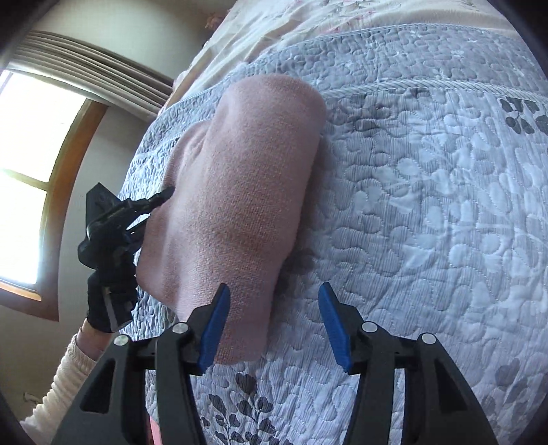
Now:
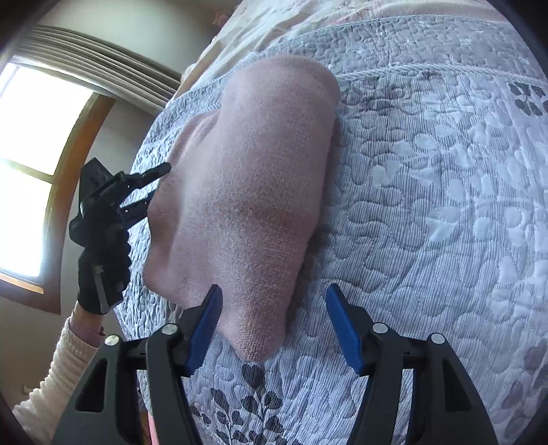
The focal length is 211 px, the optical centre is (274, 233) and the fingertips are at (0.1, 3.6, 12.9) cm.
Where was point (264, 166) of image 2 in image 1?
[241, 193]
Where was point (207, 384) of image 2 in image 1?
[205, 390]
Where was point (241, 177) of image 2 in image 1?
[220, 202]
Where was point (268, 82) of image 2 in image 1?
[254, 104]
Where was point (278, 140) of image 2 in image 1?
[257, 167]
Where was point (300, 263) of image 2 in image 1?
[273, 284]
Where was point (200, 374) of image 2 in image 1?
[199, 381]
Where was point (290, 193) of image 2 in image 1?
[263, 220]
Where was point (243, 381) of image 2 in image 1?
[237, 387]
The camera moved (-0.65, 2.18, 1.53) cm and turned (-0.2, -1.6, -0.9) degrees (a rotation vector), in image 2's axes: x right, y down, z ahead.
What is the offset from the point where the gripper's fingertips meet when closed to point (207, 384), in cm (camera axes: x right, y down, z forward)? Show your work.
In image 1: (205, 390)
Lens distortion: too large to triangulate
Depth by eye ≈ 17.9 cm
Right of the camera ≈ -7.4 cm
Down from the camera ≈ 16.6 cm
Offset = (right, down, depth) − fingertips = (-7.4, 16.6, 17.9) − (0.1, 3.6, 12.9) = (-7.5, 13.0, 5.0) cm
Between the fingers? no
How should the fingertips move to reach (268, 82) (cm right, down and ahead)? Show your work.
In image 1: (254, 104)
Lens distortion: too large to triangulate
Depth by eye ≈ 15.1 cm
Right of the camera ≈ -0.5 cm
Down from the camera ≈ -13.3 cm
Offset = (right, down, depth) − fingertips = (-0.5, -13.3, 15.1) − (0.1, 3.6, 12.9) = (-0.6, -16.9, 2.2) cm
Between the fingers? no
